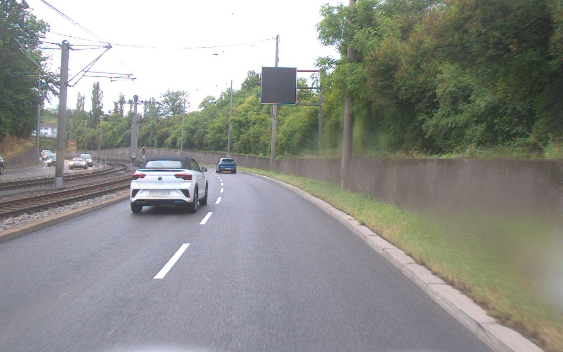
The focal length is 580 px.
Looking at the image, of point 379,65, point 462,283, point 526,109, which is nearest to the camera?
point 462,283

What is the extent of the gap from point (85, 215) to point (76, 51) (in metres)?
15.0

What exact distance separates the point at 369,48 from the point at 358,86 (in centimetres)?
144

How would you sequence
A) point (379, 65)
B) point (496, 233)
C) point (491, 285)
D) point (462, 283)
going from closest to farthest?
1. point (491, 285)
2. point (462, 283)
3. point (496, 233)
4. point (379, 65)

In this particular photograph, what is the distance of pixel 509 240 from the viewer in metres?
8.21

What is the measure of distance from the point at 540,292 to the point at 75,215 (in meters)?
11.7

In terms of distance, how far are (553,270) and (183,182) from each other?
10401 millimetres

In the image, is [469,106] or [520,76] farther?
[469,106]

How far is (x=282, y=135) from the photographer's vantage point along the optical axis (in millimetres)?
51716

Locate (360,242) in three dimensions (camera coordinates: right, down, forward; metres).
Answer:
(1.47, 1.18, 10.79)

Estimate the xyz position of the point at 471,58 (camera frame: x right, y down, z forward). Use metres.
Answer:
(3.44, -2.02, 10.37)

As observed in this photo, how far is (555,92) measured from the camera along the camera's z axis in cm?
1120

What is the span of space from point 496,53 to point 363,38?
1158 cm

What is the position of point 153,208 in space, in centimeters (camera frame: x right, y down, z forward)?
(-322, 77, 1483)

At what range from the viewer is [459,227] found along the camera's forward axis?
979 centimetres

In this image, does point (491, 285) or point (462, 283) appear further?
point (462, 283)

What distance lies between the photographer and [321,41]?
73.6 ft

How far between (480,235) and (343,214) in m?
5.64

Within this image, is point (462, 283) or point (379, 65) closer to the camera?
point (462, 283)

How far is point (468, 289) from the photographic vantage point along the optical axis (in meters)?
6.38

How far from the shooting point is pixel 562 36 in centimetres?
829

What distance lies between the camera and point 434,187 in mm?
11970

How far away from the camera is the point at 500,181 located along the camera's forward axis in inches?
344
